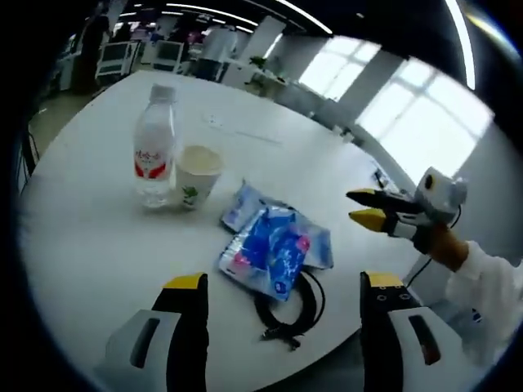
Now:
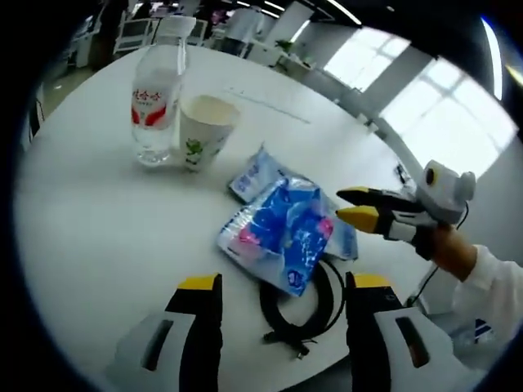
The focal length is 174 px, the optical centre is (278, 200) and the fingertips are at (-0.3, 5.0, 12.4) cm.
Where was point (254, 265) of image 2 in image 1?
[248, 280]
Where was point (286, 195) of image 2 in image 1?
[267, 222]
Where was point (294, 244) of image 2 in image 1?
[277, 261]
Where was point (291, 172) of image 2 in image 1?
[270, 200]
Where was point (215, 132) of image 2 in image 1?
[207, 180]
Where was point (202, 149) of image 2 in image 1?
[197, 193]
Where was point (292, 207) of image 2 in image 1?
[273, 232]
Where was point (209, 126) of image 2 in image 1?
[202, 177]
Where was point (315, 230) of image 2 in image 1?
[295, 248]
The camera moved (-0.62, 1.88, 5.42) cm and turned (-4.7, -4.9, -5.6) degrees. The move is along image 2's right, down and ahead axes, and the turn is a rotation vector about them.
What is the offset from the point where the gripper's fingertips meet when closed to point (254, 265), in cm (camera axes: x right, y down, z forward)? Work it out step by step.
In image 1: (248, 280)
Lens distortion: small
Corrected for the turn = (248, 280) rotated by (4.7, 4.9, 5.6) degrees = (257, 260)
Disparity in y = 260 − 265 = -5 px, too small to triangulate
Depth by eye ≈ 15.0 cm
Right of the camera ≈ -2.2 cm
Down from the camera ≈ 5.9 cm
Offset = (right, down, depth) − fingertips = (-2.2, 5.9, 15.0) − (-0.3, 5.0, 12.4) = (-1.9, 0.9, 2.6) cm
Between the fingers? no
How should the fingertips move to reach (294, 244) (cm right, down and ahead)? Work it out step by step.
In image 1: (277, 261)
Lens distortion: small
Corrected for the turn = (277, 261) rotated by (4.7, 4.9, 5.6) degrees = (287, 246)
Disparity in x = 287 − 294 = -7 px, too small to triangulate
Depth by eye ≈ 19.1 cm
Right of the camera ≈ 1.9 cm
Down from the camera ≈ 4.9 cm
Offset = (right, down, depth) − fingertips = (1.9, 4.9, 19.1) − (-0.3, 5.0, 12.4) = (2.2, -0.1, 6.7) cm
Between the fingers? no
